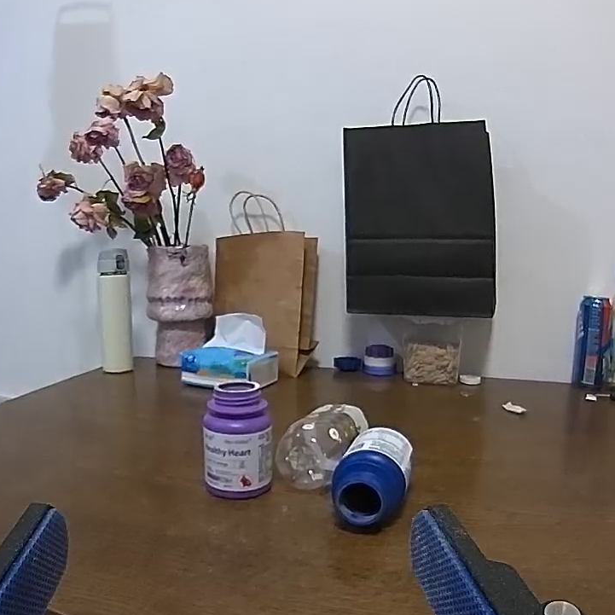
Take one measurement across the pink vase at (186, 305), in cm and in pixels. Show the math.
Real size ≈ 12.6 cm
Edges: (147, 306), (211, 305)
Size in pixels = √((211 - 147)² + (306 - 305)²) = 64 px
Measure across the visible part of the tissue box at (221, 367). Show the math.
Real size ≈ 16.3 cm
Edges: (181, 367), (278, 367)
Size in pixels = 278 - 181 = 97 px
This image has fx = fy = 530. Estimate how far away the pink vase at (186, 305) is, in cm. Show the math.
Depth = focal length · real size / size in pixels = 530 · 12.6 / 64 = 104.3 cm
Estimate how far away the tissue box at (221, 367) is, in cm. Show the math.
Depth = focal length · real size / size in pixels = 530 · 16.3 / 97 = 89.1 cm
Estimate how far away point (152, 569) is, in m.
0.360
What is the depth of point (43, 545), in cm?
10.1
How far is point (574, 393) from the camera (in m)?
0.770
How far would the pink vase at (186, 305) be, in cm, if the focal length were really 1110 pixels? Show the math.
Depth = focal length · real size / size in pixels = 1110 · 12.6 / 64 = 218.5 cm
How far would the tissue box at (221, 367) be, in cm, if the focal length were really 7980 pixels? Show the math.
Depth = focal length · real size / size in pixels = 7980 · 16.3 / 97 = 1341.0 cm
